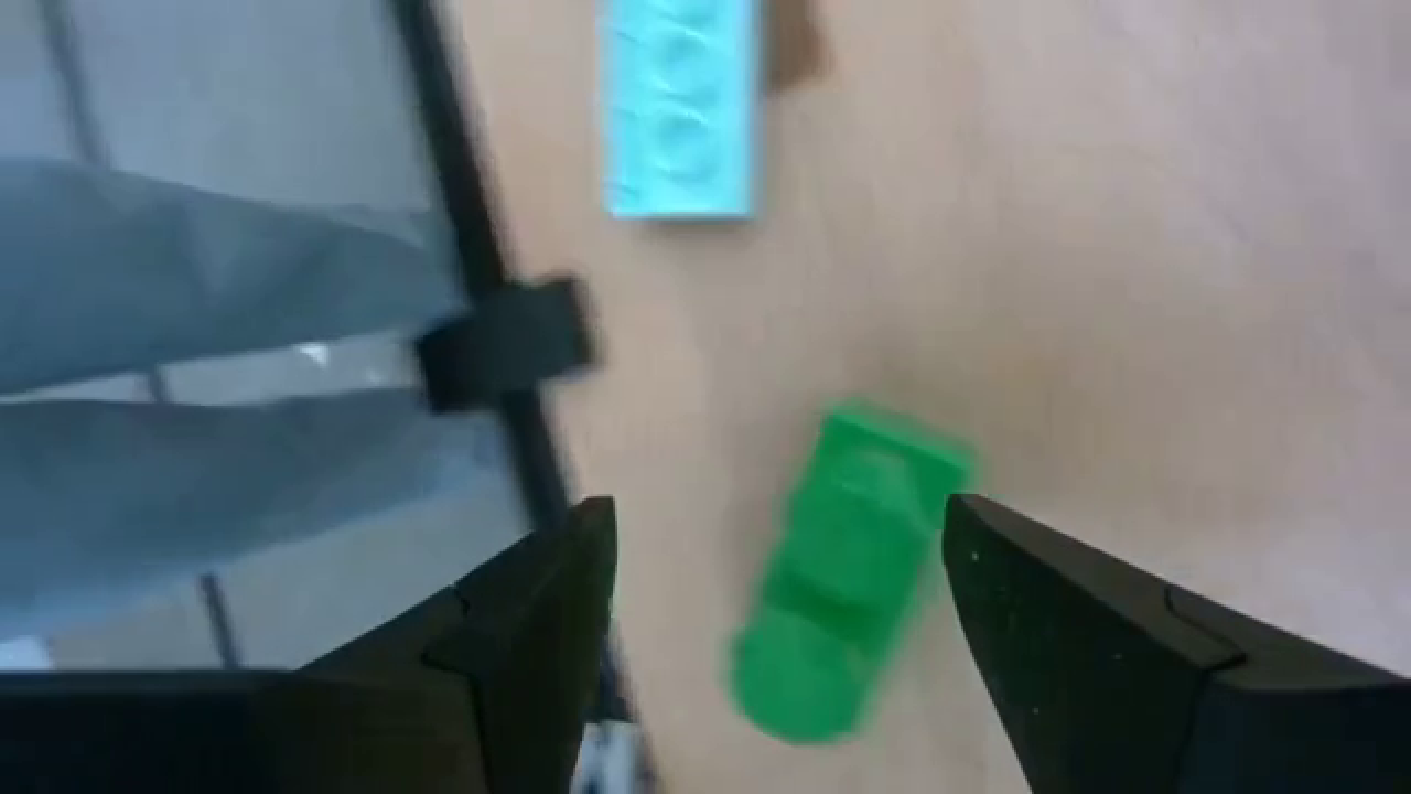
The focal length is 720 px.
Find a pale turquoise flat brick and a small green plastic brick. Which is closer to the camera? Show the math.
Pale turquoise flat brick: pixel (686, 106), depth ≈ 14.7 cm
Small green plastic brick: pixel (843, 572), depth ≈ 12.4 cm
Compare the depths: 12.4 < 14.7
Closer to the camera: small green plastic brick
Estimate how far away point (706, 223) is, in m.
0.163
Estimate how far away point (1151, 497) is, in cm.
13.4
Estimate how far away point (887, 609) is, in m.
0.125
